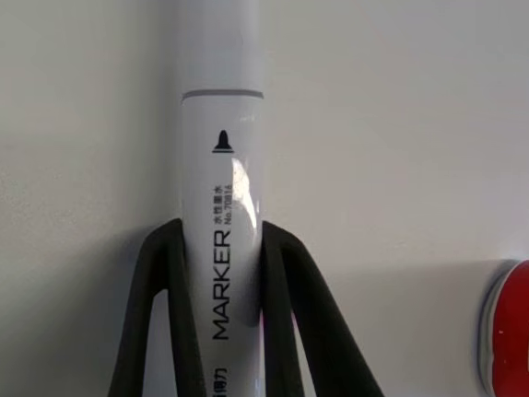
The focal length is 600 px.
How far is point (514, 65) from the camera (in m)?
0.230
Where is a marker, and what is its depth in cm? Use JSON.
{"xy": [219, 62], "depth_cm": 11.4}
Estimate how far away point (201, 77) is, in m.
0.115
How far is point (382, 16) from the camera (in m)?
0.183
